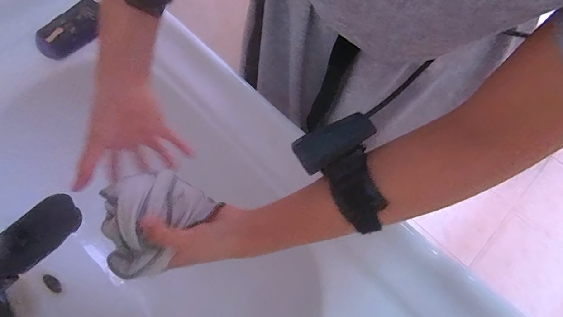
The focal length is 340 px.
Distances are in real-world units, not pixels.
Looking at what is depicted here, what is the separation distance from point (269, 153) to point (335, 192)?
0.152 metres

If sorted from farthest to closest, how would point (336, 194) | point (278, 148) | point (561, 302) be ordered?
point (561, 302)
point (278, 148)
point (336, 194)

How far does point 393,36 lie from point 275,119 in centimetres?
21.7

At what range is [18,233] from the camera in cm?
27.2

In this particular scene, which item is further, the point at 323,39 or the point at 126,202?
the point at 323,39

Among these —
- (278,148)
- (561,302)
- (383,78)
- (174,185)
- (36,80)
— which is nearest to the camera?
(174,185)

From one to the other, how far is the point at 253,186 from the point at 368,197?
0.176 m

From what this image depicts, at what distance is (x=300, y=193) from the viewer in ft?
1.073

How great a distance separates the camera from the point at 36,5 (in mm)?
498

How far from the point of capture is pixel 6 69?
471 mm

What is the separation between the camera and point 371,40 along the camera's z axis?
0.258 meters

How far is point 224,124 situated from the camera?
1.417 ft

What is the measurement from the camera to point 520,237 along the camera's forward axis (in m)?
1.250

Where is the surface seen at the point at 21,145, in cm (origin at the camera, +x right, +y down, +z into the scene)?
(-37.1, -1.8, 44.3)

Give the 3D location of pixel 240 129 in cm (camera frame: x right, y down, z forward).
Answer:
(-5.4, -3.8, 43.4)

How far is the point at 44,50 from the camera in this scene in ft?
1.586

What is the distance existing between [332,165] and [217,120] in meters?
0.189

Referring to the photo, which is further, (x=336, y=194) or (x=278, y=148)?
(x=278, y=148)

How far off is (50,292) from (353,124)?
1.274 ft

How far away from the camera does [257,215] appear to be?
33.3 centimetres

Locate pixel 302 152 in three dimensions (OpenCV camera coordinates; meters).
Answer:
(0.019, -0.006, 0.317)

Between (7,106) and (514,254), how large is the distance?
143.1 centimetres
